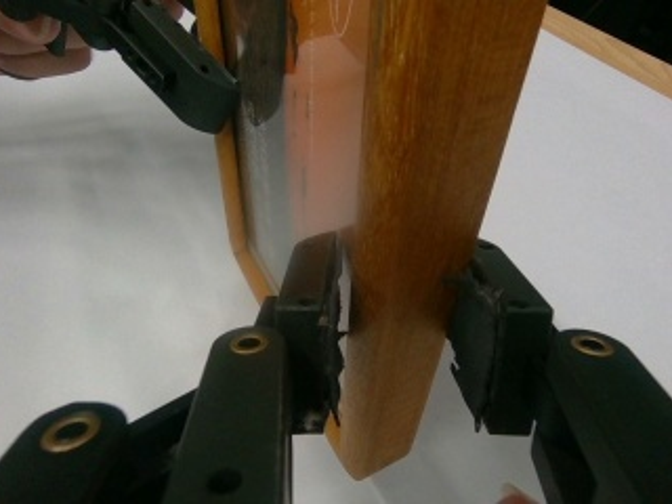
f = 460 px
From the camera, how far is the point at (179, 143)? 29.3 cm
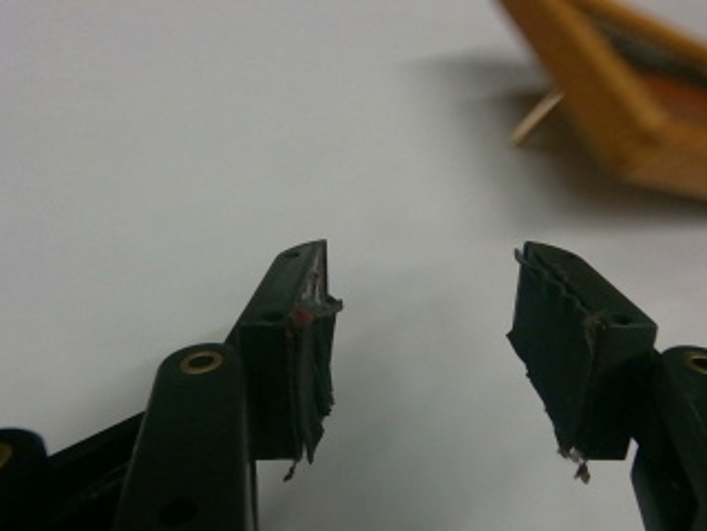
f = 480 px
From the camera, how far is the point at (529, 399)? 14.9 cm
